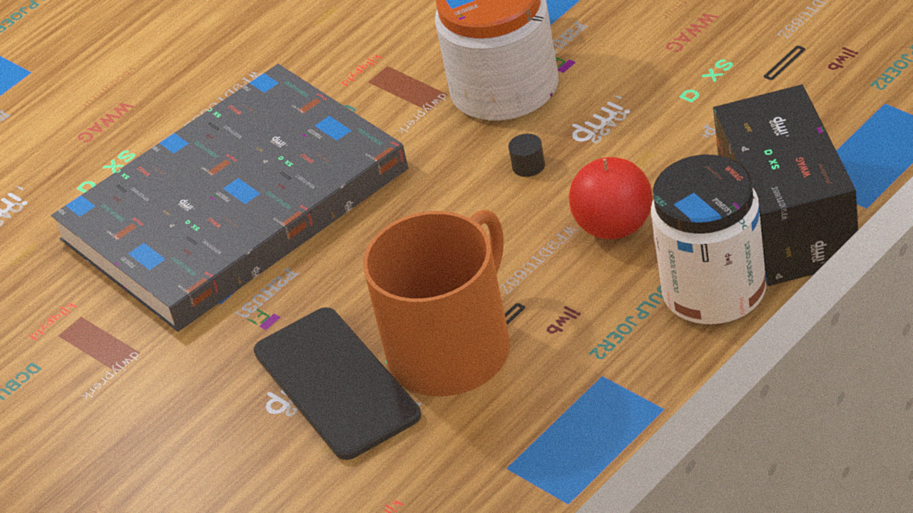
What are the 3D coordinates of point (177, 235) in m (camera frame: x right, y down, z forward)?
(-0.213, -0.016, 1.882)

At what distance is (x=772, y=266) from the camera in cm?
176.9

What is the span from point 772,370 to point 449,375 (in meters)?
0.612

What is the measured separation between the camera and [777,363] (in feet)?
3.766

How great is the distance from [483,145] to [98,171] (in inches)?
12.49

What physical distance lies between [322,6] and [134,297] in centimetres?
36.0

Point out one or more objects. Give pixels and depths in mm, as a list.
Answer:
- mug (448,324): 1705 mm
- phone (337,383): 1768 mm

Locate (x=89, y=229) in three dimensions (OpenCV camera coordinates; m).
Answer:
(-0.284, -0.021, 1.902)

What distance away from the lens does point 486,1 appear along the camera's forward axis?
1911 millimetres

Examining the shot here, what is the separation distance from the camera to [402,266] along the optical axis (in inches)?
69.90

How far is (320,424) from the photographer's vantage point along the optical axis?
1741 millimetres

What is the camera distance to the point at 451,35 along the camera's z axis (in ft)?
6.280

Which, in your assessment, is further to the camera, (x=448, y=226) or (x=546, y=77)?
(x=546, y=77)

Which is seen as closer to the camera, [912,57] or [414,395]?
[414,395]

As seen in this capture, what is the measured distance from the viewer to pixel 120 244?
6.182 ft

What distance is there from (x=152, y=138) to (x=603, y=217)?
0.417 meters

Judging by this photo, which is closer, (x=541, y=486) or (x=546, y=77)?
(x=541, y=486)

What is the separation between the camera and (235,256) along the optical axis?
1.855 meters
